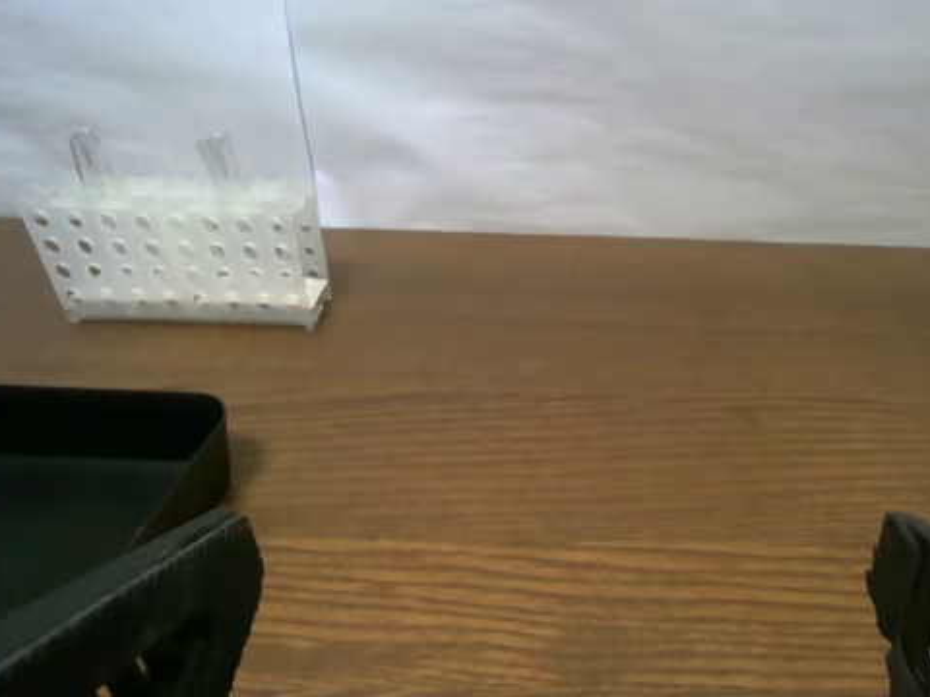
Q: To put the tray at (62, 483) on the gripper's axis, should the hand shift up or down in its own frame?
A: down
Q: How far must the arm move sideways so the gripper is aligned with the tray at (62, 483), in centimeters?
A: left by 26.3 centimeters
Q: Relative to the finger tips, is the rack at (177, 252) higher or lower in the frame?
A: higher
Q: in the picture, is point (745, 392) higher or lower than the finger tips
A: higher
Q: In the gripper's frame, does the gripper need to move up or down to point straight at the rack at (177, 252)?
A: down
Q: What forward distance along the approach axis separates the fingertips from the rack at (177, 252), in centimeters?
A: 33.5 centimeters
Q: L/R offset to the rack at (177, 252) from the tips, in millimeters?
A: left by 271 millimeters
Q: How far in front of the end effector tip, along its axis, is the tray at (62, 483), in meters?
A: 0.178 meters
